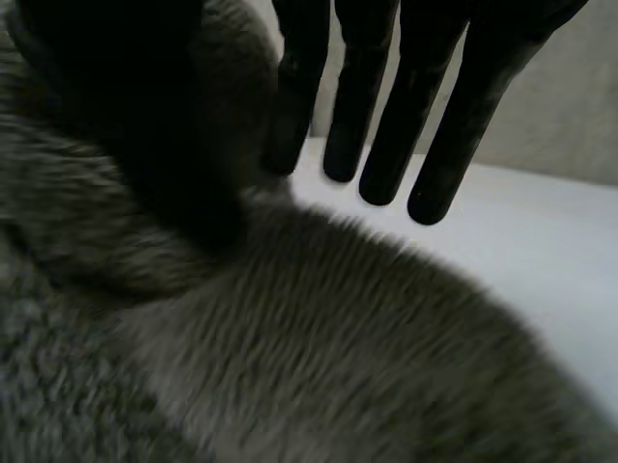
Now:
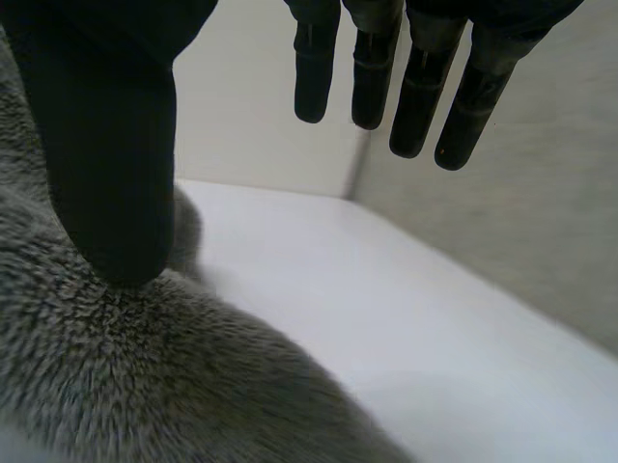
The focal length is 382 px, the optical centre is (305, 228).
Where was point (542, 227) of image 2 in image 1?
[513, 87]
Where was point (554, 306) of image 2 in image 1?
[546, 159]
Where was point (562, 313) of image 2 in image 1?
[555, 163]
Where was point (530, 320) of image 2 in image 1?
[527, 180]
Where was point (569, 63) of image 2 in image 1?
out of view
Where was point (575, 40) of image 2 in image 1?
out of view
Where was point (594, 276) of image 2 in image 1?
[576, 115]
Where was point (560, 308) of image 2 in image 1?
[552, 159]
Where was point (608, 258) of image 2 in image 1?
[586, 92]
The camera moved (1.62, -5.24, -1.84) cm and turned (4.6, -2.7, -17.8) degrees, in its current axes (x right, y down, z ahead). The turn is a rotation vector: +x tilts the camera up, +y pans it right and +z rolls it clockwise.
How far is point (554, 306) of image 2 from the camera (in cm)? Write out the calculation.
Same point in image 1: (546, 159)
Lens distortion: small
Without the rotation = (546, 159) rotated by (-4.6, 2.7, 17.8) degrees = (576, 270)
Shift in y = 270 − 306 = -36 px
Pixels from centre = 270 − 228 = 42 px
Depth = (focal length × move down − pixels from centre × move ahead) / shift = (382 × (-5.24) − 42 × (-1.84)) / (-36) = (-2001.68 − (-77.28)) / (-36) = -1924.4 / (-36) = 53.5 cm
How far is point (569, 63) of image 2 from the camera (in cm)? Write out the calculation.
Same point in image 1: out of view, so can't triangulate
Depth ≈ 53.0 cm
